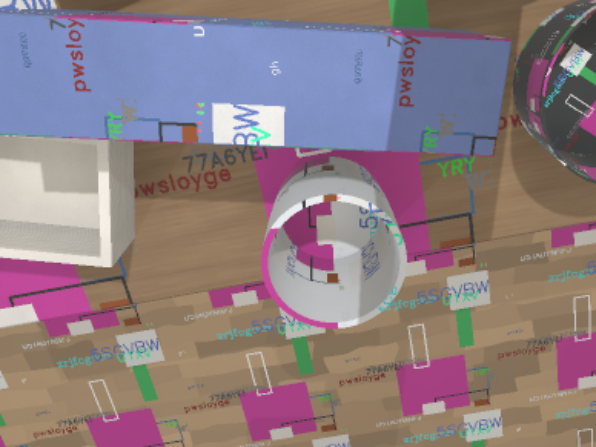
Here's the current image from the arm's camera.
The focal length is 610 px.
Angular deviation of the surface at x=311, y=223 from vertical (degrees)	90 deg
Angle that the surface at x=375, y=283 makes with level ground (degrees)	89 deg
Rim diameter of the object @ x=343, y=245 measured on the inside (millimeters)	76 millimeters
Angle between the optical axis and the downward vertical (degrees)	20 deg
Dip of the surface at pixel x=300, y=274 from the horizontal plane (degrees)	88 deg
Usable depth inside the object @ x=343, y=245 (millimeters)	92 millimeters
